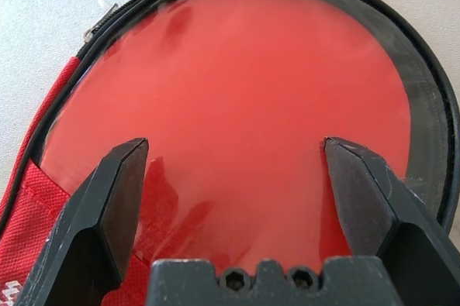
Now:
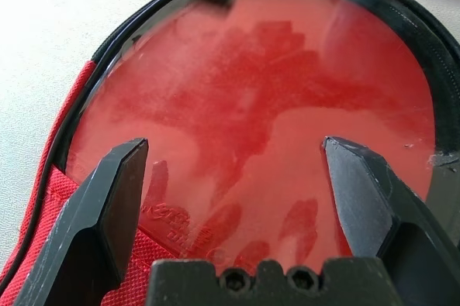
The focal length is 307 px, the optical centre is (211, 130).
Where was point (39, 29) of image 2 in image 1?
[31, 17]
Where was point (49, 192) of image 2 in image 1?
[23, 186]
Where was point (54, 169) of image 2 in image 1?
[31, 163]
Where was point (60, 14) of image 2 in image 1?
[52, 2]
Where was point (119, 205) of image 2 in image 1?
on the gripper
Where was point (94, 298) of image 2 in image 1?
on the gripper
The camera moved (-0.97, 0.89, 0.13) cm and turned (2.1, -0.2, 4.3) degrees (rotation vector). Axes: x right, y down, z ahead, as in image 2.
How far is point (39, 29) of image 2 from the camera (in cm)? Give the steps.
Match in image 1: (31, 17)
Lens distortion: small
With the camera's turn undone = (31, 17) rotated by (-2.1, 0.2, -4.3) degrees = (27, 43)
Disparity in y = 43 - 29 = 14 px
Pixels from centre = 43 - 130 = -87 px
Depth = (focal length * move down - pixels from centre * move ahead) / disparity = (307 * 0.89 - (-87) * 0.13) / 14 = (273.23 - (-11.31)) / 14 = 284.54 / 14 = 20.3 cm
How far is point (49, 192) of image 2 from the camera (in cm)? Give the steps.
Match in image 1: (23, 186)
Lens distortion: small
With the camera's turn undone = (23, 186) rotated by (-2.1, 0.2, -4.3) degrees = (28, 212)
Disparity in x = 28 - 49 = -21 px
Pixels from centre = 28 - 211 = -183 px
Depth = (focal length * move right - pixels from centre * move ahead) / disparity = (307 * (-0.97) - (-183) * 0.13) / (-21) = (-297.79 - (-23.79)) / (-21) = -274 / (-21) = 13.0 cm
